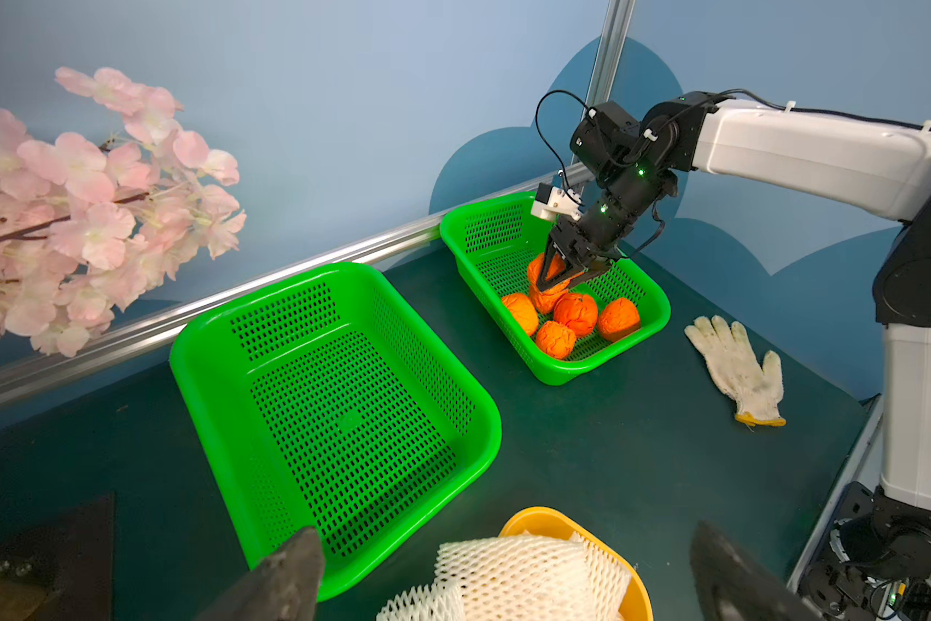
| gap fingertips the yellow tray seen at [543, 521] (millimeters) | 341 |
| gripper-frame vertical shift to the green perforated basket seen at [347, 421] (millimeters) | down: 245 |
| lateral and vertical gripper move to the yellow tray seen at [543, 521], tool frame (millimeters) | right: 40; down: 275 |
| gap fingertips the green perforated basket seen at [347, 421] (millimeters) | 447 |
